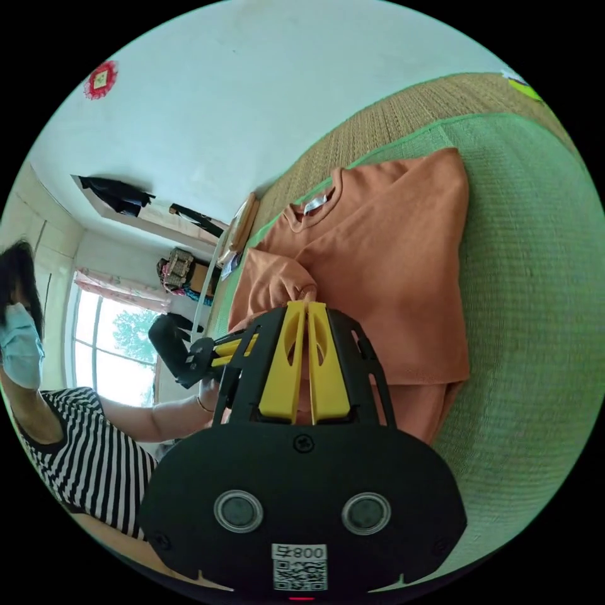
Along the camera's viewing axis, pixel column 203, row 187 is 0.783 m out.
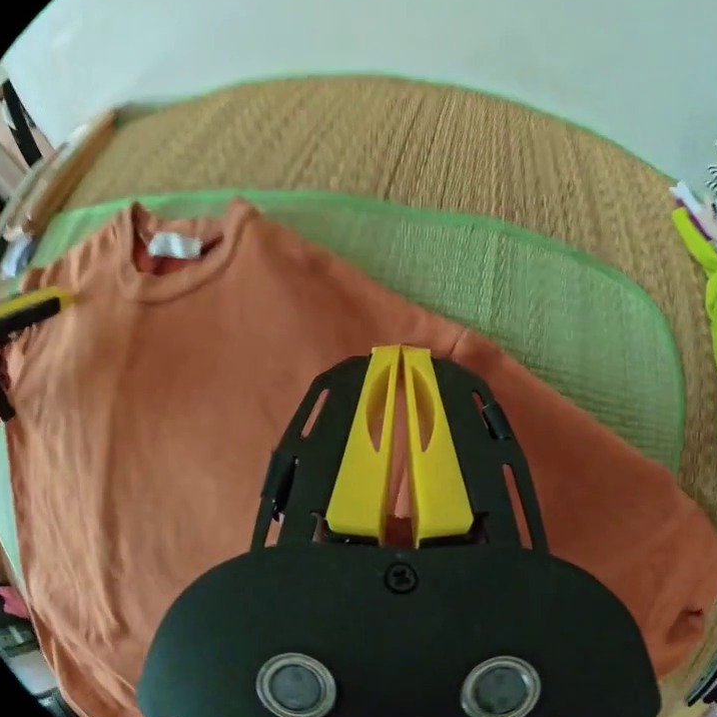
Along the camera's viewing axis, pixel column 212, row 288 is 0.222 m out.
